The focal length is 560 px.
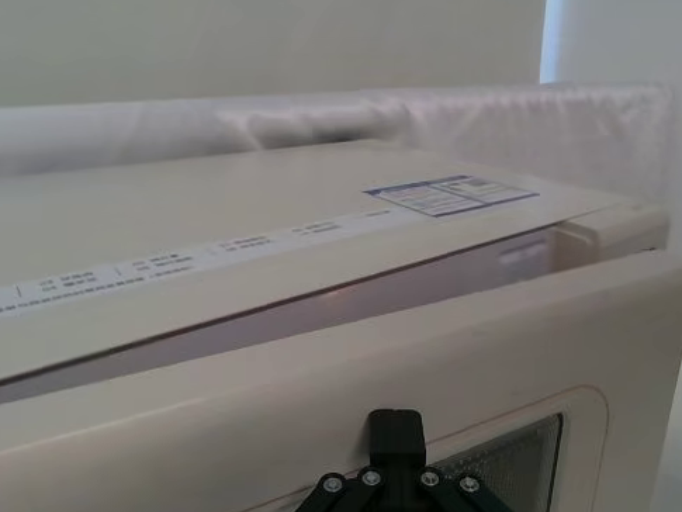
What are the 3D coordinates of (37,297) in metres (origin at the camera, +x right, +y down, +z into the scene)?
(-0.107, 0.014, 0.200)

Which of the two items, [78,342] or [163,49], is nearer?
[78,342]

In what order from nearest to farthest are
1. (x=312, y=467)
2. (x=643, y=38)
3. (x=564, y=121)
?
1. (x=312, y=467)
2. (x=564, y=121)
3. (x=643, y=38)

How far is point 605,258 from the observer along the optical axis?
288mm

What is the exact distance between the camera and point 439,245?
0.834ft

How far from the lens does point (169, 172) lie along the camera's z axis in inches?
15.81

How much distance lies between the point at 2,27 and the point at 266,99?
22.0cm

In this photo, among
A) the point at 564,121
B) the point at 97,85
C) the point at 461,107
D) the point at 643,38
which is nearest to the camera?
the point at 97,85

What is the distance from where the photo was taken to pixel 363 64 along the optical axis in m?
0.68

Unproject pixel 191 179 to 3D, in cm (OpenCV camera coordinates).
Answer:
(-10.0, -5.2, 37.7)

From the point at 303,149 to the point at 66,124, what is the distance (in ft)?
0.61

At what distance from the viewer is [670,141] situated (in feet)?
2.79

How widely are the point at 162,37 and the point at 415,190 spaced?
330 millimetres

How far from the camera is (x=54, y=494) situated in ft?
0.48

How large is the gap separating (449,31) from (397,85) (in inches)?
4.62

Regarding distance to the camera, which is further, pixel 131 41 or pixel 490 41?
pixel 490 41

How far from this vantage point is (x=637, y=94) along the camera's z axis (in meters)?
0.82

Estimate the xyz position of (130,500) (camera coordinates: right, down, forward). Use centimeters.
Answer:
(-5.5, 6.4, 15.2)

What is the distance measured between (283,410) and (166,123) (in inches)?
13.36

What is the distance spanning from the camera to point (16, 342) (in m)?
0.17

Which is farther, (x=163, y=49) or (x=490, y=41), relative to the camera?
(x=490, y=41)

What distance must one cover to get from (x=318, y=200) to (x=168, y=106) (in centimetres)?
19.6

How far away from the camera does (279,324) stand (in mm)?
200
